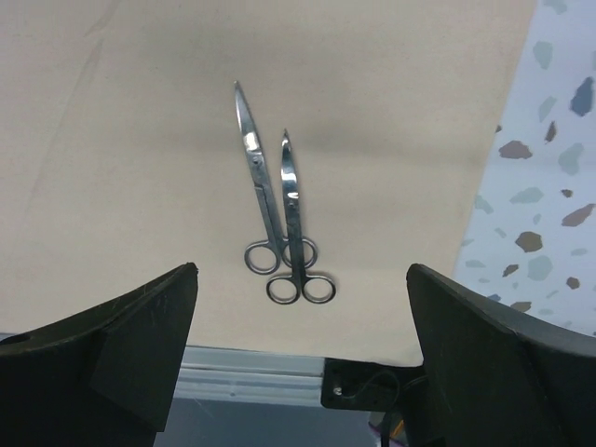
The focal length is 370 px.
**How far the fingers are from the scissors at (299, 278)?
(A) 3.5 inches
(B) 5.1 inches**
(B)

